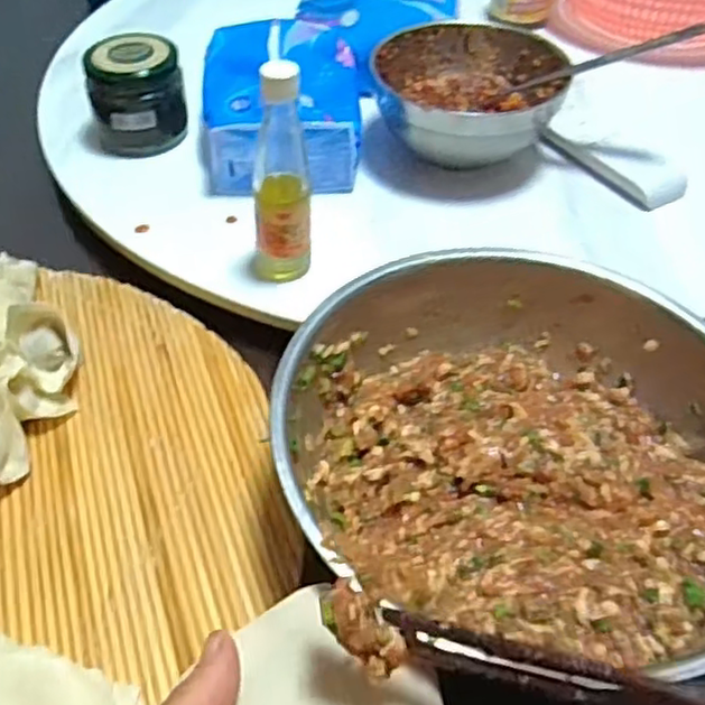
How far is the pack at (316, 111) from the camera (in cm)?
55.4
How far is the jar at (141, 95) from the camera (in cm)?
57.7
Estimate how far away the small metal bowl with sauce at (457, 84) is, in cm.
56.3
